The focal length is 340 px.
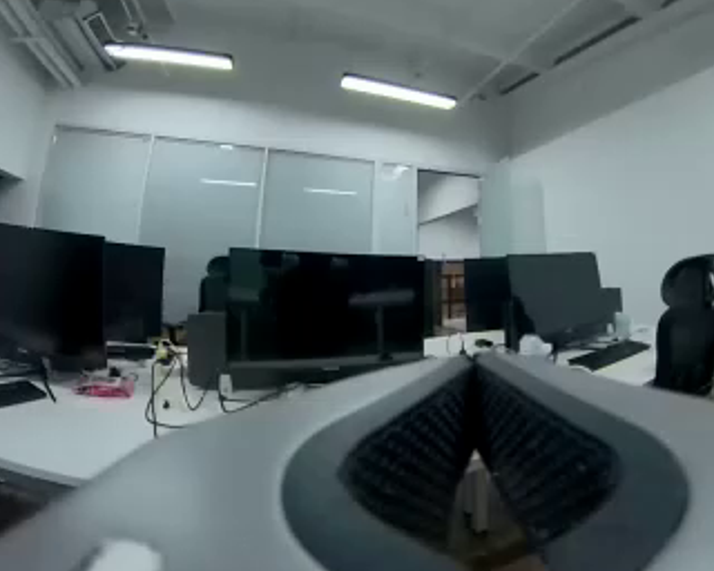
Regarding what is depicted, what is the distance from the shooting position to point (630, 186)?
2.038 metres

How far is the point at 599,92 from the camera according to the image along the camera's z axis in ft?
7.256

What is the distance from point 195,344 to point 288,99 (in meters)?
3.008

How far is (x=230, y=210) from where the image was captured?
3.292 m

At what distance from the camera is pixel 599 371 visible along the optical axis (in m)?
1.049

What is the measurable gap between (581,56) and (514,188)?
61.69 inches

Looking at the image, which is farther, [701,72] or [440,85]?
[440,85]

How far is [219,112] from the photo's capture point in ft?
10.407

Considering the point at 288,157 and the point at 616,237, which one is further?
the point at 288,157

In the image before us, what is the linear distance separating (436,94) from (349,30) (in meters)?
1.211

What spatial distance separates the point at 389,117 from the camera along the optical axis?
351.0 cm

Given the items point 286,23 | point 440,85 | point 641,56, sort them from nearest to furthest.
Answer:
point 641,56, point 286,23, point 440,85

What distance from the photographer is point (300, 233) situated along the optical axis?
3430 millimetres

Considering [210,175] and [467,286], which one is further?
[210,175]

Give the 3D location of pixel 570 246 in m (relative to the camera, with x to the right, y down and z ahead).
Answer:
(2.012, -0.297, 2.778)

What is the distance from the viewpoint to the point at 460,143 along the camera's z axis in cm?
371.4

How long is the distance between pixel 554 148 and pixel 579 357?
266.6cm

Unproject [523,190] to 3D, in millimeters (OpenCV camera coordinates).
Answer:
(1716, -954, 3108)

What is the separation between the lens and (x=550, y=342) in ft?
4.394

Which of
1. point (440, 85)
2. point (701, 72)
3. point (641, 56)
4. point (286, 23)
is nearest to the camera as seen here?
point (701, 72)

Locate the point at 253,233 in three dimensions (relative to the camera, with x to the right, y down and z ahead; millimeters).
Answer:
(-1019, -478, 3347)

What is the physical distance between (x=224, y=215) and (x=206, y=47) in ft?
5.911

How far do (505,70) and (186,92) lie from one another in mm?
3635
